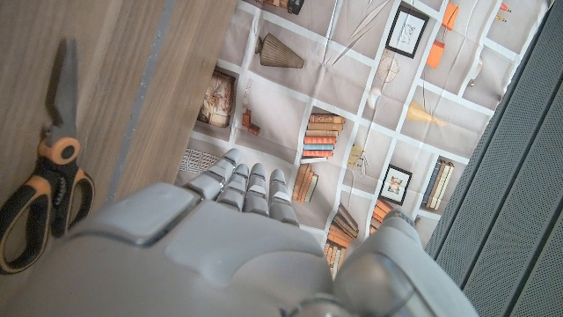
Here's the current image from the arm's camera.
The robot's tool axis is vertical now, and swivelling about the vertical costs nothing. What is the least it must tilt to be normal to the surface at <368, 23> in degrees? 89
